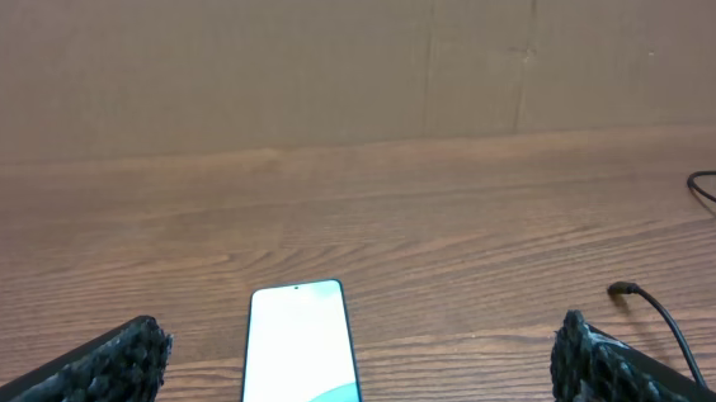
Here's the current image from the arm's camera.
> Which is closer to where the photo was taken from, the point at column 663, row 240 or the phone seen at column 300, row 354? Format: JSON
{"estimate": "phone seen at column 300, row 354"}
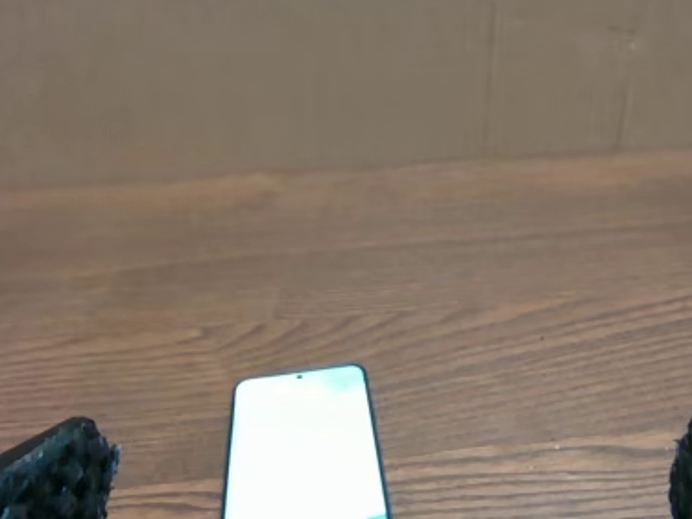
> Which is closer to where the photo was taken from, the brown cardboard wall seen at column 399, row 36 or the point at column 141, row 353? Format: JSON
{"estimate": "point at column 141, row 353"}
